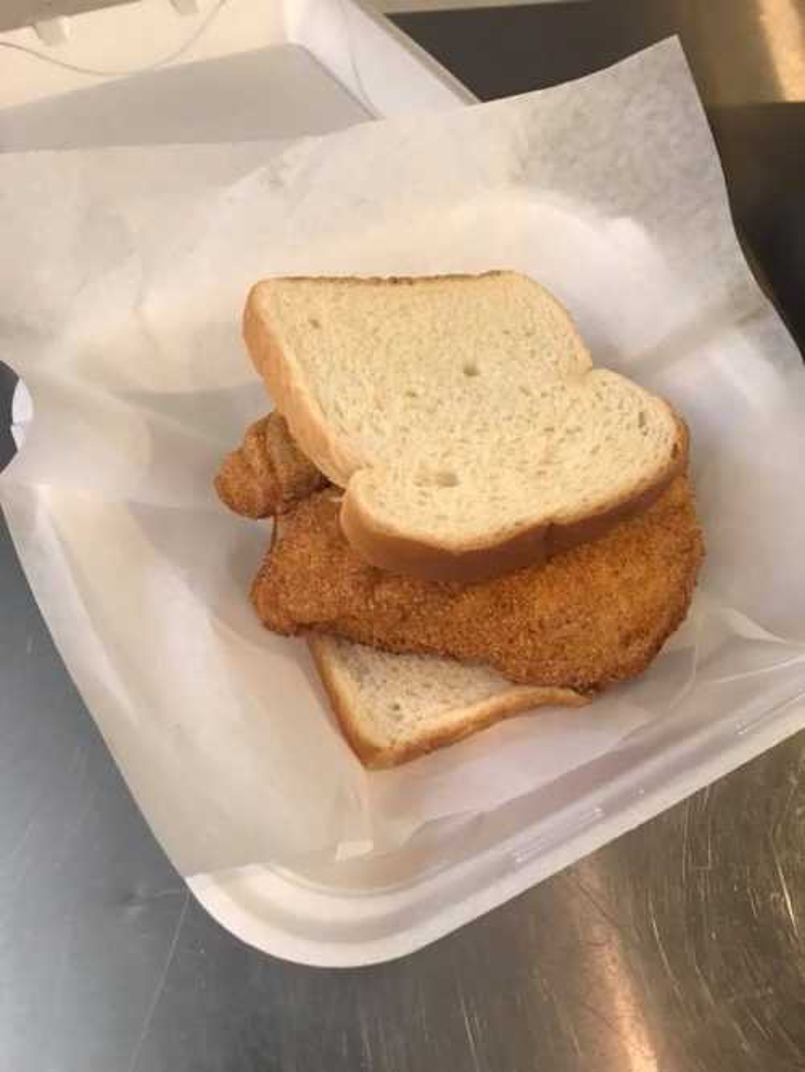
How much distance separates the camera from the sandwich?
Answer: roughly 47.6 centimetres
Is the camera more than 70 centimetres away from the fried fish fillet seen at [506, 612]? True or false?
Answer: false
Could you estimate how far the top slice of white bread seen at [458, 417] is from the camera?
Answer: roughly 50.1 centimetres
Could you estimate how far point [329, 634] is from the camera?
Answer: roughly 47.7 centimetres
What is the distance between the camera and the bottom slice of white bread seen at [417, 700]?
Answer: roughly 47.4 centimetres
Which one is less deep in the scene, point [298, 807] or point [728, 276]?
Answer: point [298, 807]
